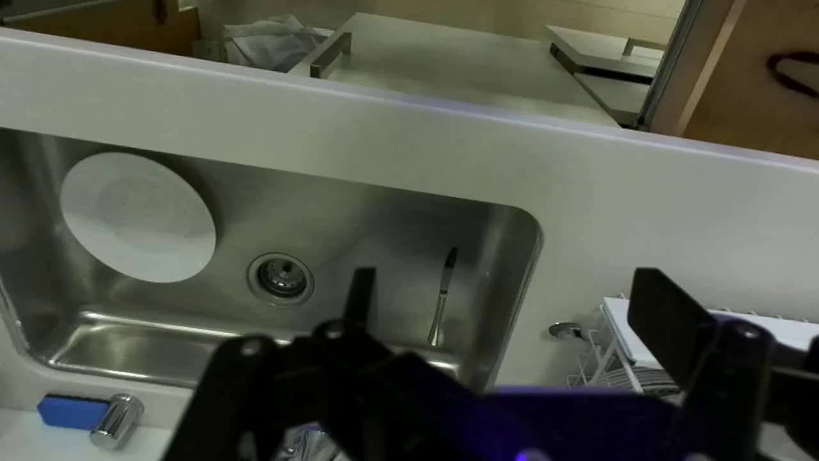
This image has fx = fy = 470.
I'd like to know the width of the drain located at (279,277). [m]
0.112 meters

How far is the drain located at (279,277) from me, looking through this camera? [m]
0.812 meters

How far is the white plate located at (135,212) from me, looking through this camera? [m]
0.727 meters

